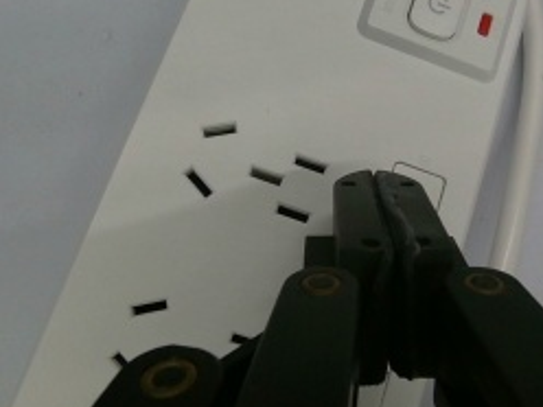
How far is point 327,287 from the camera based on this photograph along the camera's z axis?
71mm

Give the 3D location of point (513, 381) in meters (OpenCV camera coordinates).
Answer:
(0.028, 0.021, 0.051)

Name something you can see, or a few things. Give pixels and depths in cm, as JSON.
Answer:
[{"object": "white power strip", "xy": [239, 86], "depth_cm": 11.9}]

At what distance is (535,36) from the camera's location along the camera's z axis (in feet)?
0.454

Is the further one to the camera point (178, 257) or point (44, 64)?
point (44, 64)

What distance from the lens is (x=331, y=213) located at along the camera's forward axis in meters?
0.113

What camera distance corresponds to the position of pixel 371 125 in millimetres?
116

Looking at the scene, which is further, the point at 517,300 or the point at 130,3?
the point at 130,3

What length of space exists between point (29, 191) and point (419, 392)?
115mm

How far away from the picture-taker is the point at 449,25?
0.118m

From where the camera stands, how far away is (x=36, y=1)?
0.491ft

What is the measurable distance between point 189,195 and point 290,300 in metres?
0.053

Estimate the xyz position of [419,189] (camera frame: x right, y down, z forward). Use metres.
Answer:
(0.029, -0.003, 0.090)

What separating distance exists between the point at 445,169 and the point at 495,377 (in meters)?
0.068

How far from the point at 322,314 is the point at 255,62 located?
75mm

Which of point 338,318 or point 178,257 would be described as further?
point 178,257

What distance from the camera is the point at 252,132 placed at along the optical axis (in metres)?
0.117

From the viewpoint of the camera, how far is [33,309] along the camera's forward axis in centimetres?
13.5
